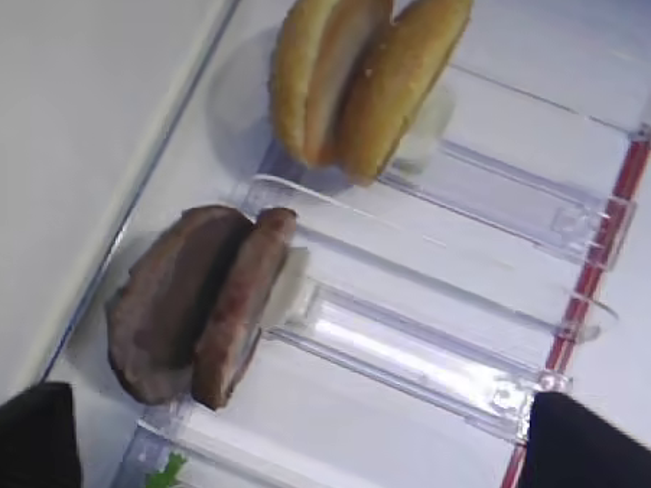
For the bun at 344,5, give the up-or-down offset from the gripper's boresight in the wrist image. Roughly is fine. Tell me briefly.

0.07 m up in the tool frame.

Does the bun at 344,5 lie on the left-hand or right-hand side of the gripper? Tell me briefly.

Easy: right.

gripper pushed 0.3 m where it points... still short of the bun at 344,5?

Nope.

